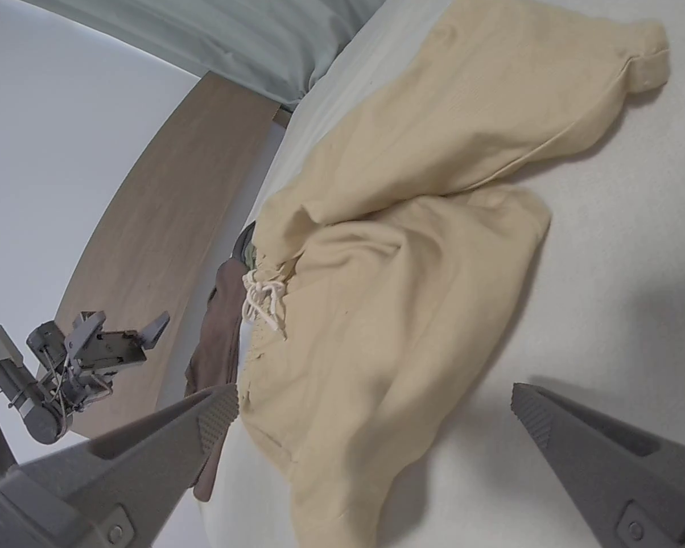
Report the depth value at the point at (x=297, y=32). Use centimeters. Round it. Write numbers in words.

Ninety-three centimetres.

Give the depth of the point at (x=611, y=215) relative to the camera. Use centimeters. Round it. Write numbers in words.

Eight centimetres.

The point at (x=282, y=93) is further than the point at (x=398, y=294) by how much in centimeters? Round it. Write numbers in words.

One hundred six centimetres.

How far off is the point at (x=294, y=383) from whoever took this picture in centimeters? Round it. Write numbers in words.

Twenty-six centimetres.

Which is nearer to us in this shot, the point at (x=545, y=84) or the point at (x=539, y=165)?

The point at (x=545, y=84).

